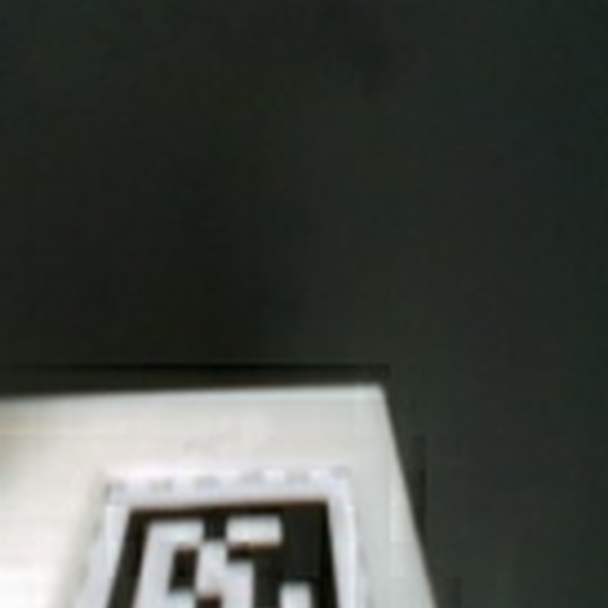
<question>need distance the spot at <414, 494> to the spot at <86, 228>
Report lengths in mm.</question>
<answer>70</answer>
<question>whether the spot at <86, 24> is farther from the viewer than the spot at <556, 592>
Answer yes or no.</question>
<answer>no</answer>
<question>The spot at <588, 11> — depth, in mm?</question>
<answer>128</answer>
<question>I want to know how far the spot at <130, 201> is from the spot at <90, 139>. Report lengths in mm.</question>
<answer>9</answer>
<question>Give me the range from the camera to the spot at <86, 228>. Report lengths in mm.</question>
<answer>129</answer>
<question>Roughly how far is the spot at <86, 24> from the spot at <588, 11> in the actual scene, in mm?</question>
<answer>90</answer>
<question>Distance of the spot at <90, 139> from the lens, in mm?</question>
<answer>127</answer>
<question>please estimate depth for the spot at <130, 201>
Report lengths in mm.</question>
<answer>129</answer>
